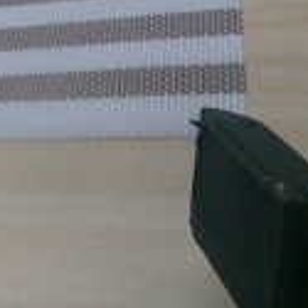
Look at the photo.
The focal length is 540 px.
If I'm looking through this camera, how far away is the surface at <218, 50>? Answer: Approx. 0.18 m
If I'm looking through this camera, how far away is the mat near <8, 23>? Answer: Approx. 0.20 m
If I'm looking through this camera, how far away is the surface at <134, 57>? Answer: Approx. 0.18 m
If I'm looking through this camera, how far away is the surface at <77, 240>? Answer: Approx. 0.15 m
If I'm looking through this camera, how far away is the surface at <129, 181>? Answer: Approx. 0.16 m
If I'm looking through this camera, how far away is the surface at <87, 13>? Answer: Approx. 0.19 m
